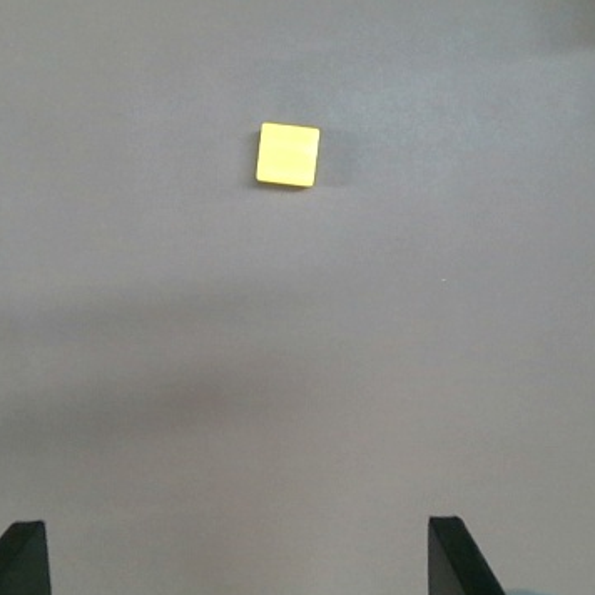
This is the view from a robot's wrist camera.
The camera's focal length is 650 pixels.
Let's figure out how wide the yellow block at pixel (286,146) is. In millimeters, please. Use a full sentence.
To grasp the yellow block at pixel (286,146), the gripper must open about 48mm.
